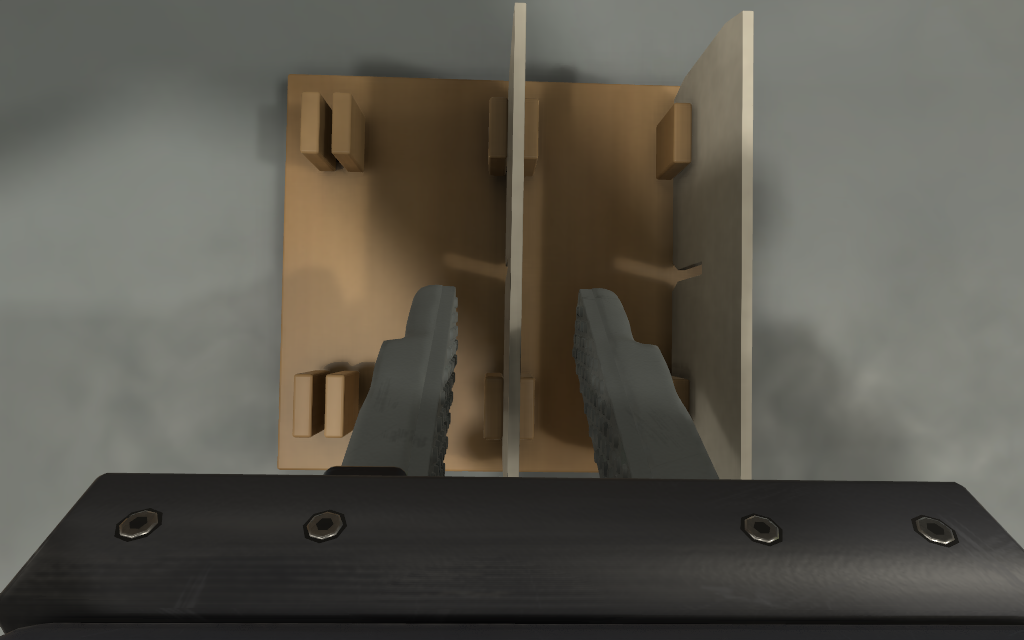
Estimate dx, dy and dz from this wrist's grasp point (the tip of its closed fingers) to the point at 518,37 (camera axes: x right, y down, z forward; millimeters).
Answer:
(1, -73, -7)

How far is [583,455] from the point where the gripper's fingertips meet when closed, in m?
0.074

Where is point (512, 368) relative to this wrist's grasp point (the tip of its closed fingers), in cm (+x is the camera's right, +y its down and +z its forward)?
(-0.1, 1.2, -1.0)

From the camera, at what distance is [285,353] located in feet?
0.694

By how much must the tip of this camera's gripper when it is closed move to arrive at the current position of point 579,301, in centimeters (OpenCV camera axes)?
(1.7, -0.5, -0.6)

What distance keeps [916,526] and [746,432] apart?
0.279ft

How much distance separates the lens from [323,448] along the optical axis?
21.1 centimetres

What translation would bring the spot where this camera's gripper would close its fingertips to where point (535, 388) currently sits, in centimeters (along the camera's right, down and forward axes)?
(0.7, 2.4, 5.0)

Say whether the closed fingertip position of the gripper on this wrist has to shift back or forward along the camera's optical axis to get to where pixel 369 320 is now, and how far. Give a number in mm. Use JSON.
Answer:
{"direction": "forward", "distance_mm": 49}

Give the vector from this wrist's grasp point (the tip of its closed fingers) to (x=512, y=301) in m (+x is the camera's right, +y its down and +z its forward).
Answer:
(-0.001, -0.005, -0.009)

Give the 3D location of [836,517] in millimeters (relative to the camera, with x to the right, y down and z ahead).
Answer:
(39, 24, 73)

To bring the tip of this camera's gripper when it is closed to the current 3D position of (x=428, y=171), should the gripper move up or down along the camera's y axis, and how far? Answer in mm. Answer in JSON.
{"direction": "up", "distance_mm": 53}

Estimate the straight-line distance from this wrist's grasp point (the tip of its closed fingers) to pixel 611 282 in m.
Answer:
0.064

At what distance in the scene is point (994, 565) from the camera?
67 mm

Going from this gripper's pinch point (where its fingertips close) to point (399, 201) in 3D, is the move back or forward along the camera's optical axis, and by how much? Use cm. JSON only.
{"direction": "forward", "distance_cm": 5.0}

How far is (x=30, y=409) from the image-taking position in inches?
8.49

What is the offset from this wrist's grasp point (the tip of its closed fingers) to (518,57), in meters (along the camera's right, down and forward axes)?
(0.001, -0.068, -0.007)

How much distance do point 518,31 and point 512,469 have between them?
11.3 centimetres

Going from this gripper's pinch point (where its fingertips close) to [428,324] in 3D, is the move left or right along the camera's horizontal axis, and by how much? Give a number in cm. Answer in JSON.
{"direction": "left", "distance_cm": 2.0}
